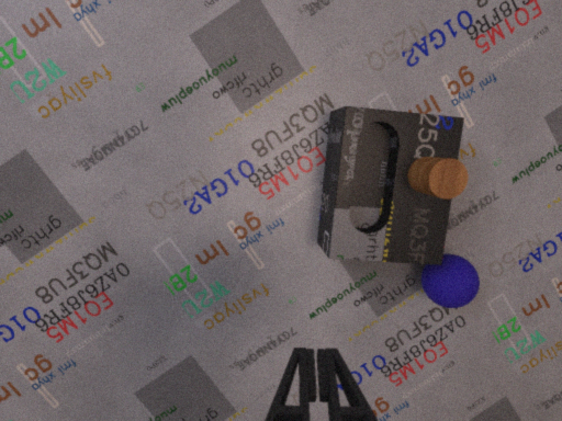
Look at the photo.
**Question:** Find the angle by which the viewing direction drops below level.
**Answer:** approx. 79°

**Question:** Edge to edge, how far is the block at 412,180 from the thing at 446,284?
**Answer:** approx. 0.8 cm

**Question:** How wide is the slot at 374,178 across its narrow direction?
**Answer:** approx. 2.7 cm

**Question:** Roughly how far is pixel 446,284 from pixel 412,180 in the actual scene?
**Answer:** approx. 8.4 cm

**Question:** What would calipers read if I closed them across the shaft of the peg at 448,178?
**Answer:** approx. 2.3 cm

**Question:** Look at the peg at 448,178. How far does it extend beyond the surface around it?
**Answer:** approx. 2.9 cm

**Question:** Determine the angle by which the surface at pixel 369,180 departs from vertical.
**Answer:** approx. 90°

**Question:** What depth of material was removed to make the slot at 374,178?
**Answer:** approx. 1.6 cm

